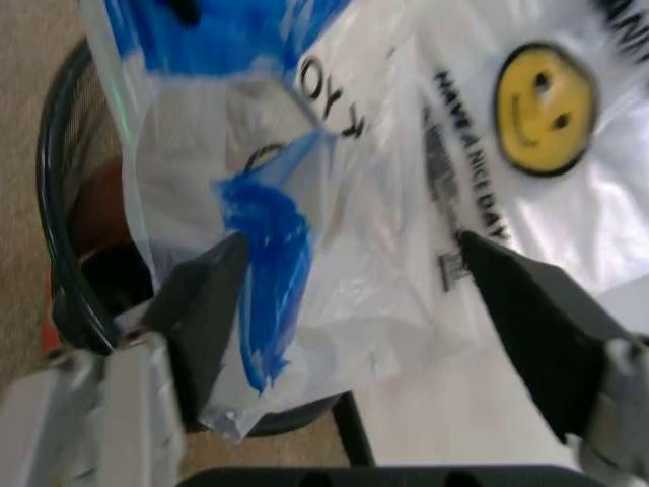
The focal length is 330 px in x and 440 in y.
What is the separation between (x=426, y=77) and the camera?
0.402 meters

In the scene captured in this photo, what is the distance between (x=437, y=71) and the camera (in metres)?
0.394

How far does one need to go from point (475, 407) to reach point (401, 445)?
12.6 cm

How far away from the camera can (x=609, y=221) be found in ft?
0.876

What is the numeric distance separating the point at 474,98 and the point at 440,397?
287 millimetres

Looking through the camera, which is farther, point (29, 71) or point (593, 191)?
point (29, 71)

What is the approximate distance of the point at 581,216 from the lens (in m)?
0.280

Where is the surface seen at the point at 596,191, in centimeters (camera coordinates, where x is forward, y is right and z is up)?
(27.6, 23.5, 3.3)

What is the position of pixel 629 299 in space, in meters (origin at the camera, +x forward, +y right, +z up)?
(0.310, 0.295, -0.040)

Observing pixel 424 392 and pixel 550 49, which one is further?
pixel 424 392

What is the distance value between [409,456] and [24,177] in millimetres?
552

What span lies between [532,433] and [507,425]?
0.026m

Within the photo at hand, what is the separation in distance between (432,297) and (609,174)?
0.174 metres

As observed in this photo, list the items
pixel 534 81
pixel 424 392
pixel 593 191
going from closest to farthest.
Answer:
1. pixel 593 191
2. pixel 534 81
3. pixel 424 392

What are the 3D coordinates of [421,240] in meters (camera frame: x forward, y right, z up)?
(0.403, 0.124, 0.003)

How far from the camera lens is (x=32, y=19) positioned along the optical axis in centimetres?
42.3

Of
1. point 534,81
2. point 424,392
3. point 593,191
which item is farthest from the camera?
point 424,392

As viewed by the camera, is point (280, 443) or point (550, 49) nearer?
point (550, 49)

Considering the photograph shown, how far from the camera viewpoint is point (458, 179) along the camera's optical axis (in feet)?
1.261

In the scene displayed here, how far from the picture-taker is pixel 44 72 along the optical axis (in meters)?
0.413

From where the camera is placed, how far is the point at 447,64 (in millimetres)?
386

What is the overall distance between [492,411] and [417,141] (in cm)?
26.7

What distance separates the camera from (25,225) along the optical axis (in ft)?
1.135
